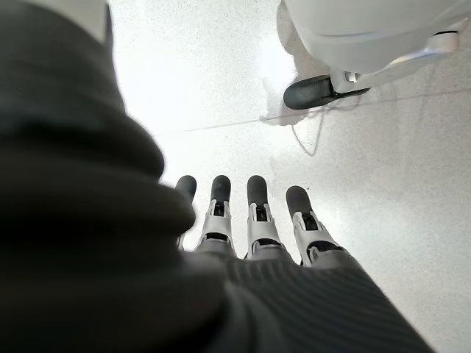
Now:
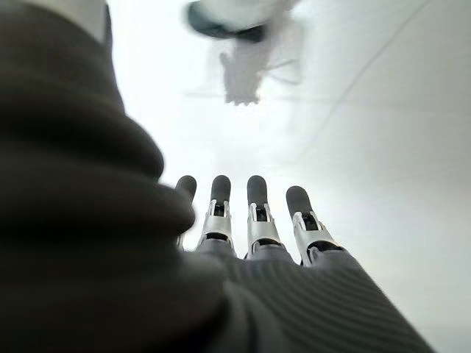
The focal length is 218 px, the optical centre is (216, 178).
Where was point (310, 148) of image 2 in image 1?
[346, 155]
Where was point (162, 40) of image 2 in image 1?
[187, 90]
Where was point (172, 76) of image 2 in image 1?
[199, 116]
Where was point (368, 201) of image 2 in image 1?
[434, 204]
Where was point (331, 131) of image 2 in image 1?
[365, 133]
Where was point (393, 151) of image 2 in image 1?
[449, 141]
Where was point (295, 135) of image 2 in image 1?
[325, 145]
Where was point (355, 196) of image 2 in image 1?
[416, 200]
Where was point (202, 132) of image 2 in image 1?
[232, 159]
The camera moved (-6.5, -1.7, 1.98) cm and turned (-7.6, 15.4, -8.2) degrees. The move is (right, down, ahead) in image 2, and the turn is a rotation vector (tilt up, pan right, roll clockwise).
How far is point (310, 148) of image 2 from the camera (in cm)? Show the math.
In image 1: (346, 155)
Lens distortion: small
Corrected for the turn = (346, 155) rotated by (7.6, -15.4, 8.2) degrees = (281, 143)
Disparity in x = 281 − 310 = -29 px
Pixels from centre = 281 − 216 = 65 px
Depth = (focal length × move right − pixels from centre × move ahead) / disparity = (218 × (-6.5) − 65 × 1.98) / (-29) = (-1417 − 128.7) / (-29) = -1545.7 / (-29) = 53.3 cm
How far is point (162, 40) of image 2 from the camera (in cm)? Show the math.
In image 1: (187, 90)
Lens distortion: small
Corrected for the turn = (187, 90) rotated by (7.6, -15.4, 8.2) degrees = (137, 38)
Disparity in x = 137 − 162 = -25 px
Pixels from centre = 137 − 216 = -79 px
Depth = (focal length × move right − pixels from centre × move ahead) / disparity = (218 × (-6.5) − (-79) × 1.98) / (-25) = (-1417 − (-156.42)) / (-25) = -1260.58 / (-25) = 50.4 cm
